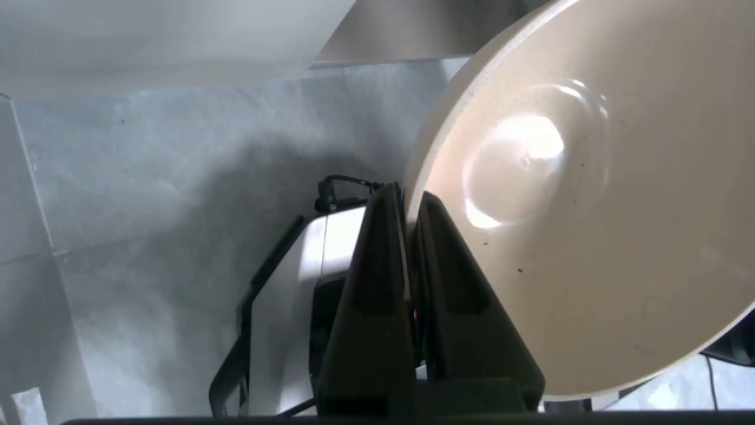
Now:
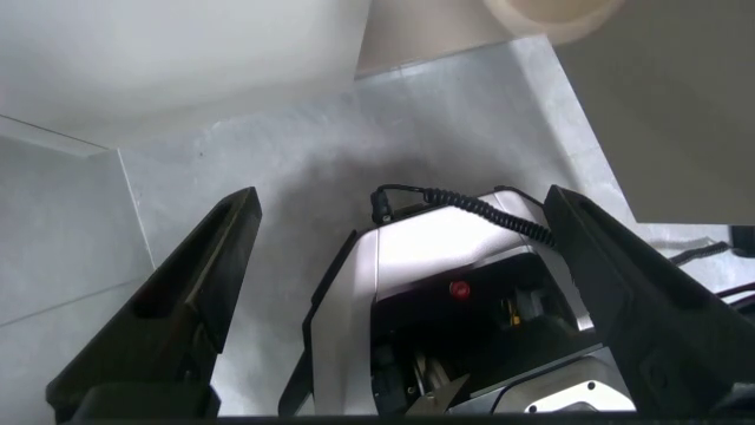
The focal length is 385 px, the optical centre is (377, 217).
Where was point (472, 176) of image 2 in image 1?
[401, 176]
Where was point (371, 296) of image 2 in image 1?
[314, 281]
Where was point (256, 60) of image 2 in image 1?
[232, 35]
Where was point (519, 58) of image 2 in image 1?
[446, 76]
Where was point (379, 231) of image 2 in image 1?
[327, 219]
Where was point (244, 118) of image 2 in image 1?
[178, 89]
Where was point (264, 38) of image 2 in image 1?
[251, 16]
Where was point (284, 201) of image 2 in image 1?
[216, 181]
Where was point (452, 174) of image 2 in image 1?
[382, 172]
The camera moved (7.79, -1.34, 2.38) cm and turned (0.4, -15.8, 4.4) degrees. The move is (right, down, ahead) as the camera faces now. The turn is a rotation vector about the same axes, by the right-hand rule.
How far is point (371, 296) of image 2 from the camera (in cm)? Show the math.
In image 1: (314, 281)
Lens distortion: small
Corrected for the turn = (314, 281) rotated by (-0.4, 15.8, -4.4) degrees = (426, 284)
Parallax in x = 426 - 371 = 55 px
Pixels from centre = 426 - 377 = 49 px
Depth = (focal length · move right - pixels from centre · move ahead) / parallax = (385 · 7.79 - 49 · 2.38) / 55 = (2999.15 - 116.62) / 55 = 2882.53 / 55 = 52.4 cm
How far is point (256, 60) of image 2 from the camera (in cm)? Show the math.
In image 1: (232, 35)
Lens distortion: small
Corrected for the turn = (232, 35) rotated by (-0.4, 15.8, -4.4) degrees = (332, 57)
Parallax in x = 332 - 256 = 76 px
Pixels from centre = 332 - 377 = -45 px
Depth = (focal length · move right - pixels from centre · move ahead) / parallax = (385 · 7.79 - (-45) · 2.38) / 76 = (2999.15 - (-107.1)) / 76 = 3106.25 / 76 = 40.9 cm
